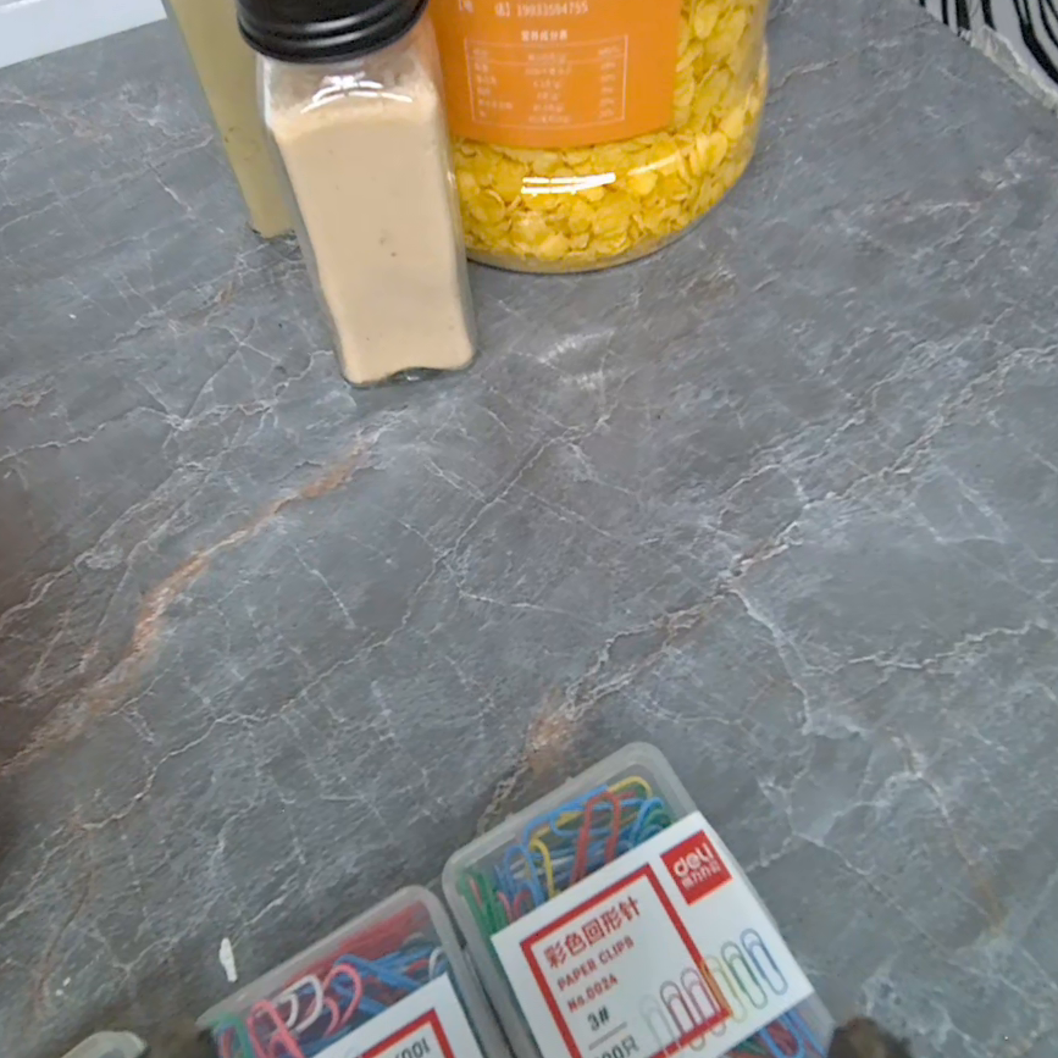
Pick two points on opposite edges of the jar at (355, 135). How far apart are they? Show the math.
Actual size: about 3.9 cm
Opposite edges: (279, 153), (444, 115)
Size in pixels = sqrt((444 - 279)^2 + (153 - 115)^2) = 169 px
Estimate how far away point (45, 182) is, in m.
0.32
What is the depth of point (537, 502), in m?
0.23
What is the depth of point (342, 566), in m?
0.23
